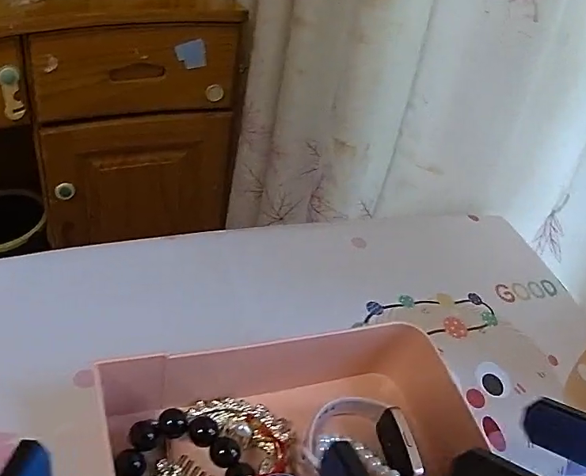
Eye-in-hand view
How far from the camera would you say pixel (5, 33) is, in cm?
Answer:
Close to 56.8 centimetres.
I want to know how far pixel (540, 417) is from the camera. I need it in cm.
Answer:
Estimated at 16.3 centimetres.
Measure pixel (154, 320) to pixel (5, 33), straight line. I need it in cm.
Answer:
About 55.0 centimetres, straight-line.
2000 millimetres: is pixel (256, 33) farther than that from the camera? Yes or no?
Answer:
no
